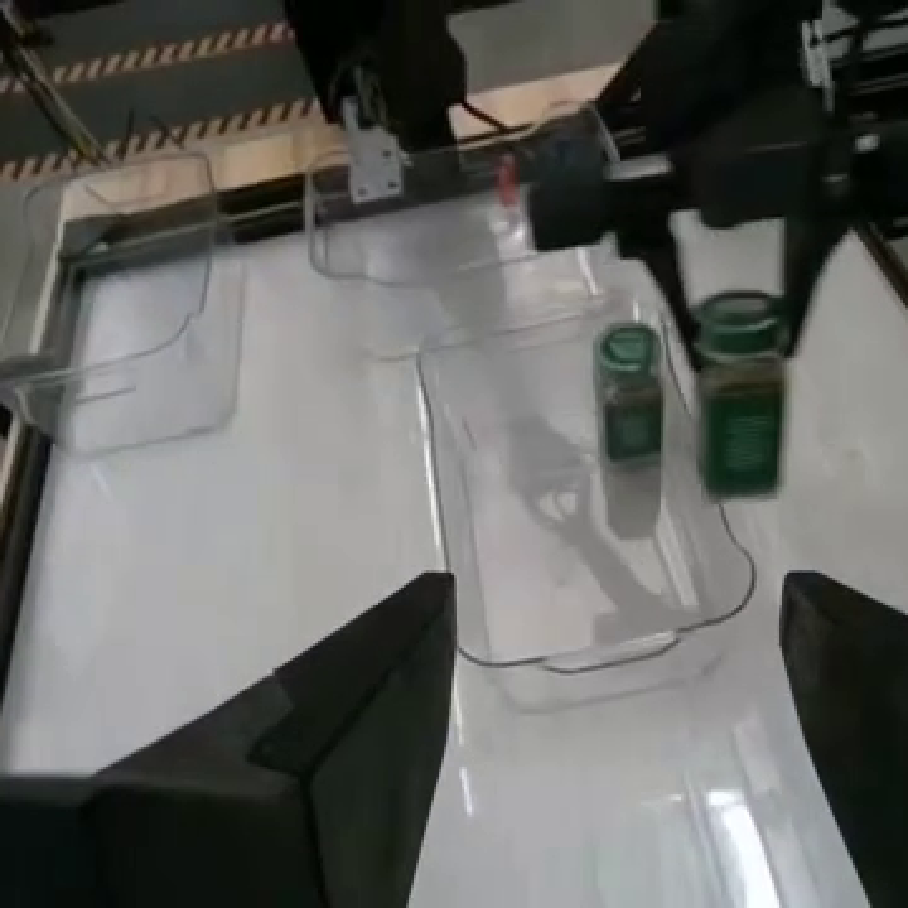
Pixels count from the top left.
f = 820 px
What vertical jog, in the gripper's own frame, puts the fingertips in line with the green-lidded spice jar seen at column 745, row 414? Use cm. Go 6.1cm down.
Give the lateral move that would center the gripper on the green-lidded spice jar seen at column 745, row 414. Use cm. Around 8.8cm to the right.
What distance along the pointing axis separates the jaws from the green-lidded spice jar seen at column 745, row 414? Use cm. I'd say 29.5cm.
